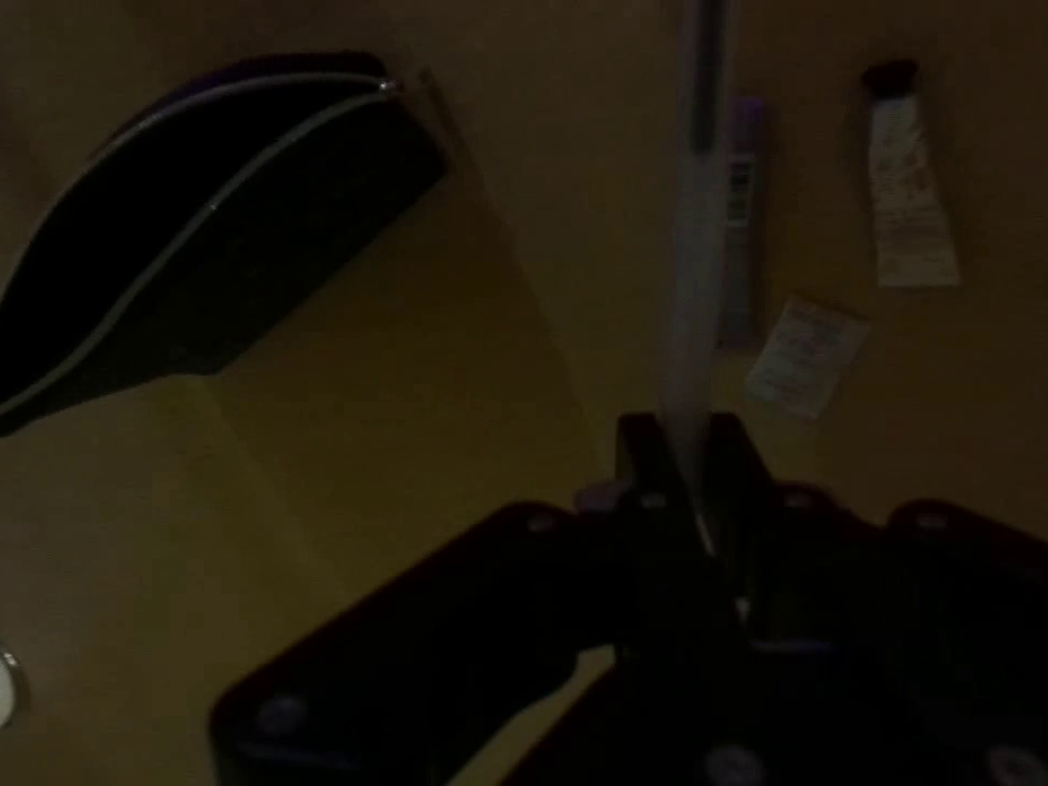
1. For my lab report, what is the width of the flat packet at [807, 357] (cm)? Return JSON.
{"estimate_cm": 3.3}
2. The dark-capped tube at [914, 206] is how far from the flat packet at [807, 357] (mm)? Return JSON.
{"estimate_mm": 67}
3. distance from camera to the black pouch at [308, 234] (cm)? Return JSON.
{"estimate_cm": 28.4}
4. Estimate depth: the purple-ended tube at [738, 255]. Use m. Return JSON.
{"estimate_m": 0.297}
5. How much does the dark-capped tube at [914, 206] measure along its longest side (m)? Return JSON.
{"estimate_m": 0.081}
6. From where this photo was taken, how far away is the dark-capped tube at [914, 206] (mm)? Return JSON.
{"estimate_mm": 283}
